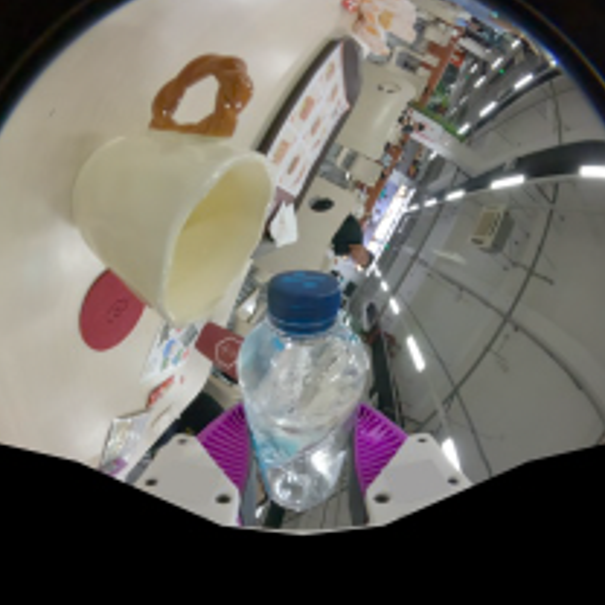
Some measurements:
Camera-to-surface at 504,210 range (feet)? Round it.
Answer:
10 feet
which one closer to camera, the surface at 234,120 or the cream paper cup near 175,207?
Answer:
the cream paper cup near 175,207
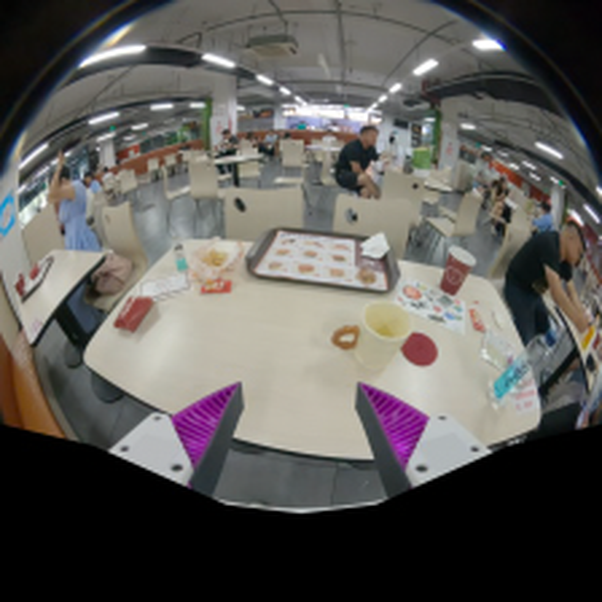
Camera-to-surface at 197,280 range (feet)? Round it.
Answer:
2 feet
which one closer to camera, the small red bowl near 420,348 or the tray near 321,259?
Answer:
the small red bowl
